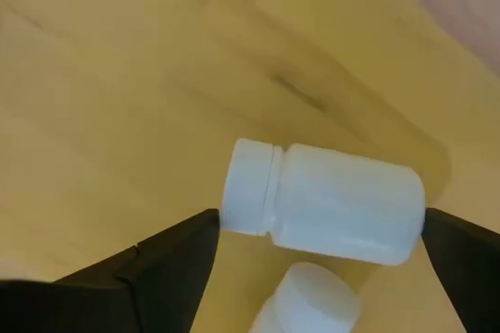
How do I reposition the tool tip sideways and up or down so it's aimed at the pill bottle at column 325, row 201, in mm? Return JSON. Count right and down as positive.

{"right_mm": 0, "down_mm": -10}

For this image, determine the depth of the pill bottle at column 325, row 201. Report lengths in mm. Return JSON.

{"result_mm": 100}

